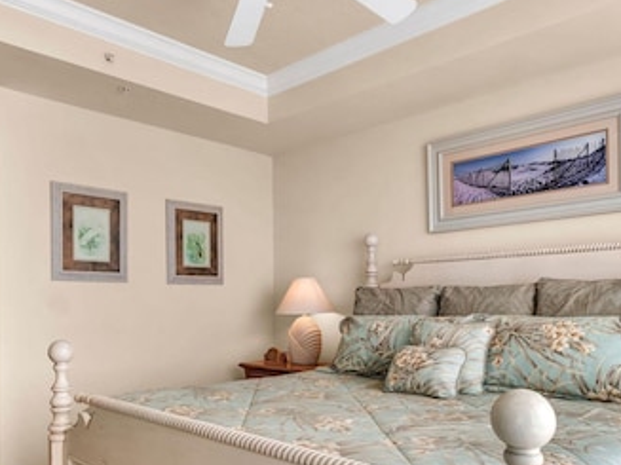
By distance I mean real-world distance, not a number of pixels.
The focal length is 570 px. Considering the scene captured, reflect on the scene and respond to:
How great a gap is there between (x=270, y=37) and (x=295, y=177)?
1.38m

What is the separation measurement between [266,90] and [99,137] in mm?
1120

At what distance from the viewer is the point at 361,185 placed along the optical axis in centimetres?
403

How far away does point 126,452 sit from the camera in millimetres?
1847

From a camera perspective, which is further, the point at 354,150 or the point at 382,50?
the point at 354,150

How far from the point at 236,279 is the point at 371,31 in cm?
202

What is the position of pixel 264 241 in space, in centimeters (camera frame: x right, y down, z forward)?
(-37, 9, 457)

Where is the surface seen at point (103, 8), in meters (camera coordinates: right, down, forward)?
(-1.03, -1.09, 2.95)

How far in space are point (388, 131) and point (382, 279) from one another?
0.98m

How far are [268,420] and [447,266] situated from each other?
1.94 m

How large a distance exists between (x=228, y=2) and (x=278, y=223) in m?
2.00

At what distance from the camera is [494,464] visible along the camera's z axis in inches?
51.0

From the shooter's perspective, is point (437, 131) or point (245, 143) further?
point (245, 143)

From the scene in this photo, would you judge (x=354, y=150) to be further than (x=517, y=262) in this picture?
Yes

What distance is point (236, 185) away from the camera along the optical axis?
4.43m

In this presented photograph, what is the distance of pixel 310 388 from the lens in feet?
8.04

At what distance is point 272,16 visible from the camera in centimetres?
306

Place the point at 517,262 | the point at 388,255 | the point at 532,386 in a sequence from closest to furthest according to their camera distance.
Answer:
1. the point at 532,386
2. the point at 517,262
3. the point at 388,255

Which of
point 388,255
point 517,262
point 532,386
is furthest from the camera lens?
point 388,255

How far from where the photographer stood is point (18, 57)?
2847mm

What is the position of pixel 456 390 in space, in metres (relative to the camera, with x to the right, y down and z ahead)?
(0.58, 0.63, 2.23)

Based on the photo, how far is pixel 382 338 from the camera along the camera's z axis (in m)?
2.78

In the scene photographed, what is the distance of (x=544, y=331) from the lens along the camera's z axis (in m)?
2.31
